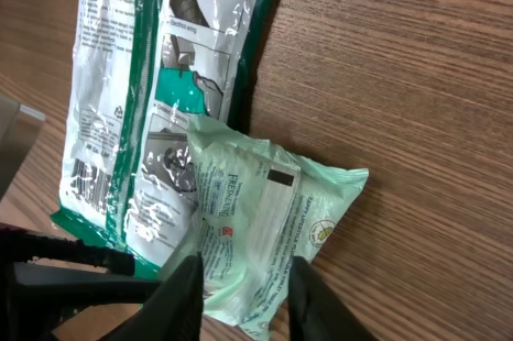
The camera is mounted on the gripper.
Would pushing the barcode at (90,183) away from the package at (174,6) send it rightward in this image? No
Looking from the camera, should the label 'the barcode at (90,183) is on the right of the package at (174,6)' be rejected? Yes
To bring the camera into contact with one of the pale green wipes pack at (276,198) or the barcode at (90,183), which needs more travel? The barcode
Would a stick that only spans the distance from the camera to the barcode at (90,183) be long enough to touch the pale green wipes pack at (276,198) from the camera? Yes
